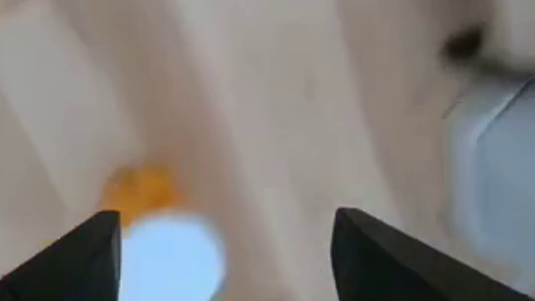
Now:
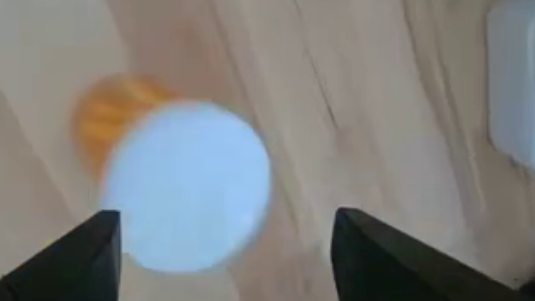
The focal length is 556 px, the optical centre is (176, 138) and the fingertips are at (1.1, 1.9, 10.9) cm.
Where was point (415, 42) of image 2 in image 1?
[378, 140]
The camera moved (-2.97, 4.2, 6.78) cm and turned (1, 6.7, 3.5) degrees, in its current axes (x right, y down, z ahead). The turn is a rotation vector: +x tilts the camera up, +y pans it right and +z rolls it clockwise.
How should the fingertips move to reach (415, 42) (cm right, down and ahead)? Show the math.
In image 1: (378, 140)
Lens distortion: small
Corrected for the turn = (378, 140) rotated by (-1, -6.7, -3.5) degrees = (307, 140)
Shift in x = 307 - 415 = -108 px
Pixels from centre = 307 - 176 = 131 px
Depth = (focal length * move right - pixels from centre * move ahead) / shift = (556 * (-2.97) - 131 * 6.78) / (-108) = (-1651.32 - 888.18) / (-108) = -2539.5 / (-108) = 23.5 cm
Right of the camera = (x - centre x) * depth / focal length = (415 - 176) * 23.5 / 556 = 10.1 cm
Down from the camera = (y - centre y) * depth / focal length = (42 - 138) * 23.5 / 556 = -4.1 cm
Offset = (right, down, depth) - fingertips = (10.1, -4.1, 23.5) - (1.1, 1.9, 10.9) = (9.0, -6.0, 12.6) cm
Between the fingers? no
